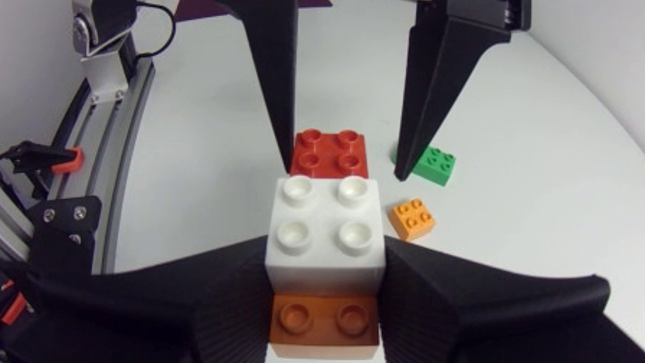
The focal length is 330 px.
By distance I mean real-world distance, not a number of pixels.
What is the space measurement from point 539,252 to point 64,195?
492 mm

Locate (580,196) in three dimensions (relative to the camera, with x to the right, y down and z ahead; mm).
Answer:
(347, 29, 342)

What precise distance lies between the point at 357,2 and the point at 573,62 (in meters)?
0.551

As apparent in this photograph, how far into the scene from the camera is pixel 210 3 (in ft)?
2.102

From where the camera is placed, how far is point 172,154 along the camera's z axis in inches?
13.63

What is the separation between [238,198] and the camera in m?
0.317

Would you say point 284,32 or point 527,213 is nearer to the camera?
point 284,32

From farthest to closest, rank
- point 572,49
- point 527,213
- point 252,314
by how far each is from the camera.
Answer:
1. point 572,49
2. point 527,213
3. point 252,314

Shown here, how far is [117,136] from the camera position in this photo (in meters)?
0.312

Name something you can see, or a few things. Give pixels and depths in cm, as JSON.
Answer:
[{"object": "orange brick", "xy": [413, 218], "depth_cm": 28.8}, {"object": "small green brick", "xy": [436, 164], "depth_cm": 33.7}]

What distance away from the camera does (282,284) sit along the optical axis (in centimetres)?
9.1

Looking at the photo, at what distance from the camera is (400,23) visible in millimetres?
613

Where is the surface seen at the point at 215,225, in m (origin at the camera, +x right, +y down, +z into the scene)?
(-0.101, 0.042, 0.296)

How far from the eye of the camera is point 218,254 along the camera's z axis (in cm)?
7.7

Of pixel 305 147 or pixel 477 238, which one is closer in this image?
pixel 305 147

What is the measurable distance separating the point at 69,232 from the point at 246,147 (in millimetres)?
213

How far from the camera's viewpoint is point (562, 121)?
1.456 feet

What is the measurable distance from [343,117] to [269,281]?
33.5 centimetres
